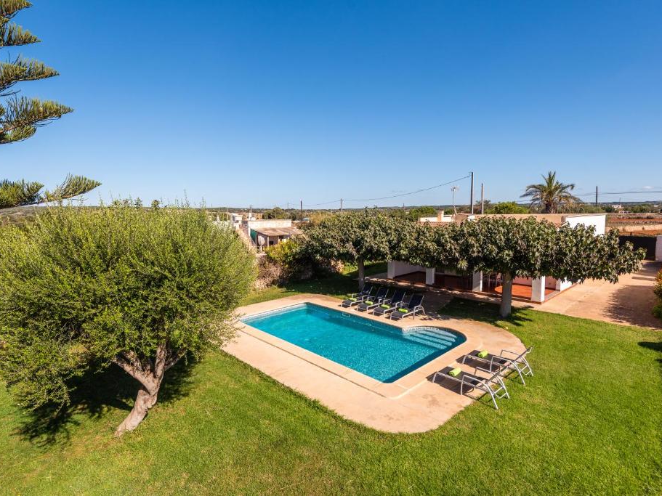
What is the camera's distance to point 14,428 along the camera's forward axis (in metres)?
7.94

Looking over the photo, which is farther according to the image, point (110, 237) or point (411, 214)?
point (411, 214)

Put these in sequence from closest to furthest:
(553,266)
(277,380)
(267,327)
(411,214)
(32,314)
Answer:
1. (32,314)
2. (277,380)
3. (553,266)
4. (267,327)
5. (411,214)

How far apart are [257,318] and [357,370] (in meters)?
6.78

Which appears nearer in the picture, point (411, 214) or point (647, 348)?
point (647, 348)

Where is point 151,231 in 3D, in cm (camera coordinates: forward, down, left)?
(661, -33, 350)

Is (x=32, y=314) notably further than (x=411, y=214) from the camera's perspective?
No

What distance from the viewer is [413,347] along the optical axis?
13.2 metres

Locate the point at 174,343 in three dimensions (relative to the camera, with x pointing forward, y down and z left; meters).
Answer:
(6.68, 1.87, 3.07)

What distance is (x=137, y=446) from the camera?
7247 millimetres

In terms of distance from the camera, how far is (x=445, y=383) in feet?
31.6

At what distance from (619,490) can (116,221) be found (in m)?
10.1

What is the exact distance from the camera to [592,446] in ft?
23.1

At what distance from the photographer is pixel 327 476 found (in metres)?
6.34

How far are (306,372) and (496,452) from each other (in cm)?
527

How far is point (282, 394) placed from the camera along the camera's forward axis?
910 cm

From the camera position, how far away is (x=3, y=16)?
7.55m

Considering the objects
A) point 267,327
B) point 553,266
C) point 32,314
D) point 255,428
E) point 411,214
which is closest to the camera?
point 32,314

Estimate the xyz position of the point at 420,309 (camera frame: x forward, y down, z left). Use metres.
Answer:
(16.27, 2.83, -4.11)

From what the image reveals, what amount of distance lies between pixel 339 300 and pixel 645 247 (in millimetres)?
26167

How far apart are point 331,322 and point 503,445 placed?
9.98 meters

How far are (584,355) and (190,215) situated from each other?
1232cm

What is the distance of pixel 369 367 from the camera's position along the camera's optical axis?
11.6 m
